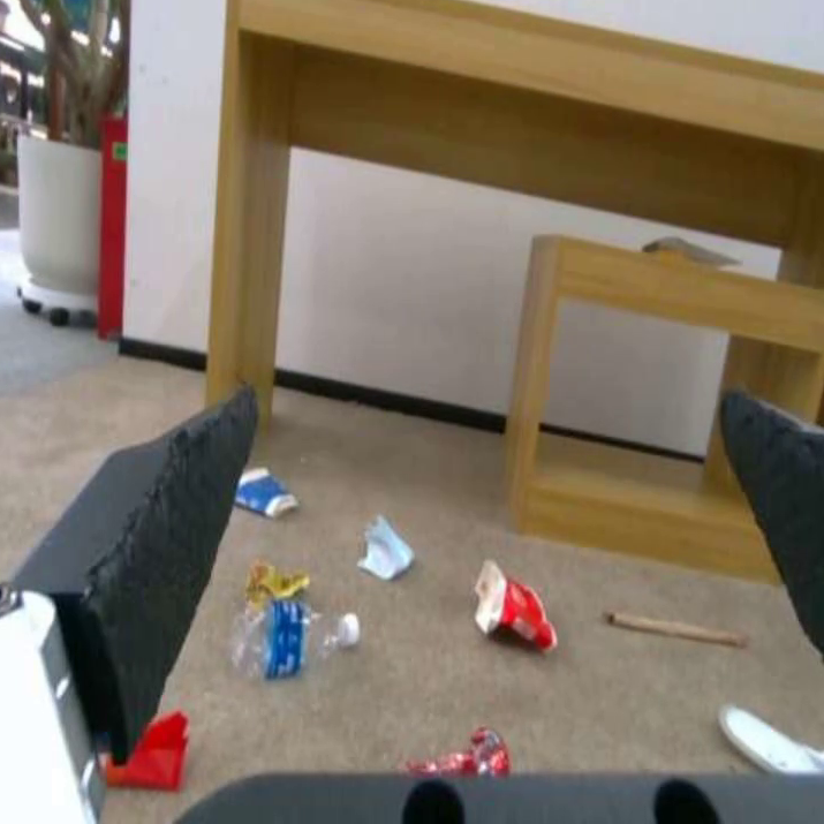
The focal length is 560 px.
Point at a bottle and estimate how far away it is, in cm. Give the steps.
Location: (276, 637)
Edges: (231, 643), (360, 632)
Apparent size = √((360 - 231)² + (643 - 632)²) = 129 px
True size ≈ 17.0 cm
Distance from the camera = focal length × true size / apparent size = 560 × 17.0 / 129 = 73.8 cm
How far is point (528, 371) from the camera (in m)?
1.243
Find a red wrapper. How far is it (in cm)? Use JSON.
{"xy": [509, 603], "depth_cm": 83.4}
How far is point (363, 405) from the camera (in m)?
1.799
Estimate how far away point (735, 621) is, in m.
1.031
